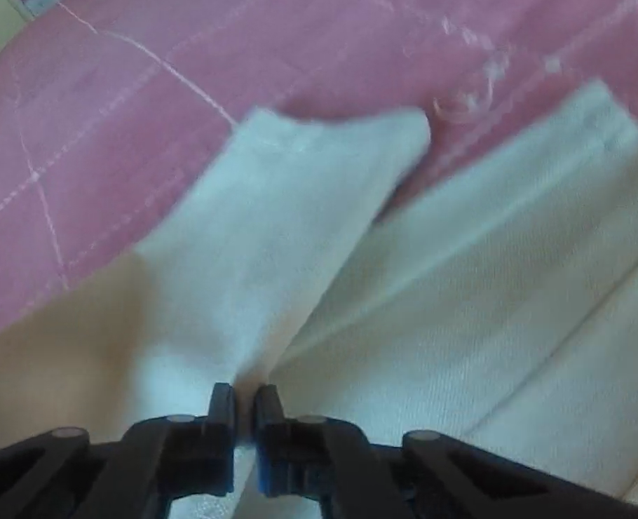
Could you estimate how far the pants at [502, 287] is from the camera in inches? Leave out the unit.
6.9
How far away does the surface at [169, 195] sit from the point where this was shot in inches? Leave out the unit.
11.8
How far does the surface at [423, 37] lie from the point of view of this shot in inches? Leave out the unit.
11.7
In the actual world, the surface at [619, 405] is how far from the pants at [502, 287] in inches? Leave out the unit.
2.3
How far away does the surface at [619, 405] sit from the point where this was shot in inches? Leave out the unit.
5.3
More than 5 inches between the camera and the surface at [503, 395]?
yes
